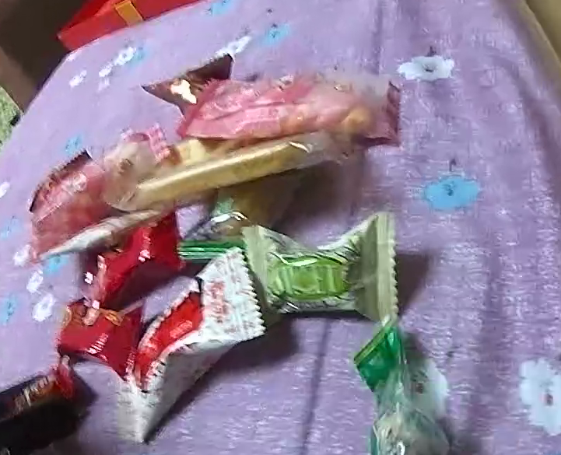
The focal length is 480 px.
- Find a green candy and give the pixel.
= 403,436
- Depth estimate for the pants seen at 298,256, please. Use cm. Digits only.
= No pants in this image.
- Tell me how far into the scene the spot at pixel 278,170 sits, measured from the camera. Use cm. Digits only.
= 16.8
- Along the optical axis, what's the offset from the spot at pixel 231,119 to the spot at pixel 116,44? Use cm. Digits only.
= 25.1
